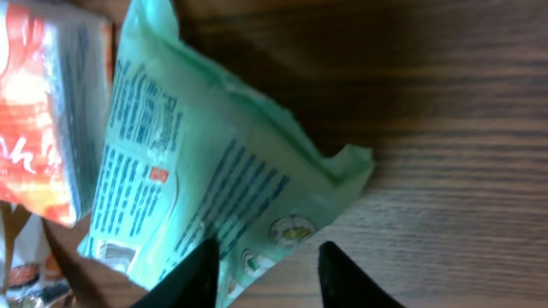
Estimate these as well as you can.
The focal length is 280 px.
Q: What is the depth value of the point at (66, 182)? Roughly is fine.
A: About 9 centimetres
Q: Checking: how far is the point at (296, 239) from my camera right now? Roughly is fine.
A: About 9 centimetres
Q: How long would a straight line from the point at (455, 191) to the point at (66, 182) be? Roughly is fine.
A: About 13 centimetres
Q: How far away from the viewer does the point at (199, 60) sit? Roughly is fine.
A: About 8 centimetres
Q: Estimate depth: the point at (118, 121). Roughly is fine.
A: About 9 centimetres
Q: Would the point at (306, 80) be more than 20 centimetres from the camera in this shot? (yes/no)
A: No
Q: please estimate depth for the point at (337, 87)
Roughly is fine.
A: About 9 centimetres
Q: Tell me the distance from the camera to the point at (455, 191). Roughly is fine.
A: About 9 centimetres
